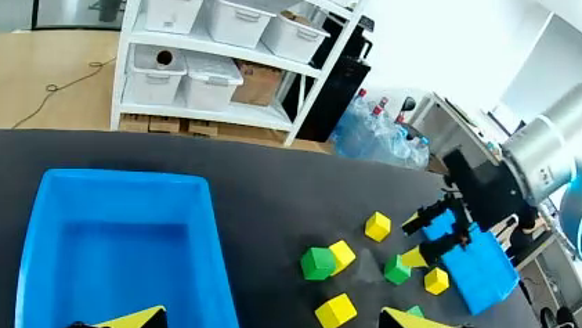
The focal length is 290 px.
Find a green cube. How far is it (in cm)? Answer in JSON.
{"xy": [318, 262], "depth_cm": 33.8}
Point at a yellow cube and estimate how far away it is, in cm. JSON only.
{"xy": [336, 310], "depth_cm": 30.2}
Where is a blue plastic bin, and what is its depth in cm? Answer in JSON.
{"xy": [122, 244], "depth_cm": 28.0}
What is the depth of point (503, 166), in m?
0.286
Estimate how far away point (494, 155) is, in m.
1.683
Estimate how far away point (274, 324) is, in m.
0.294
